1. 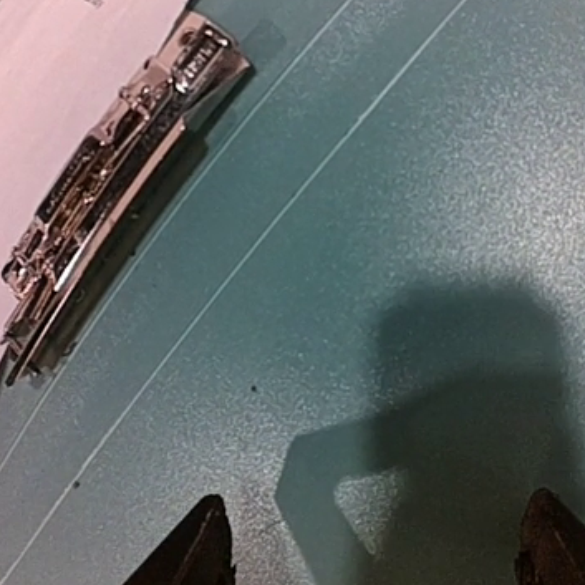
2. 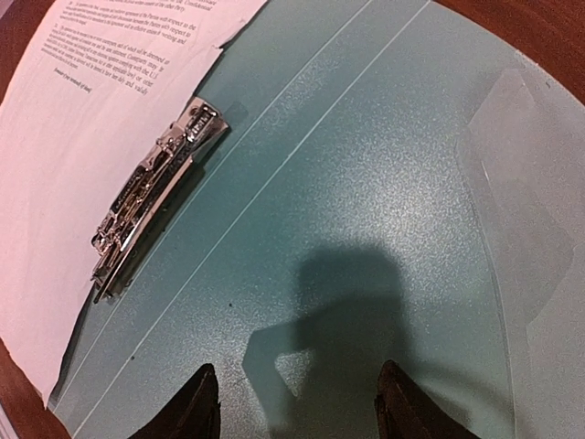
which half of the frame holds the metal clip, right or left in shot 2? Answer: left
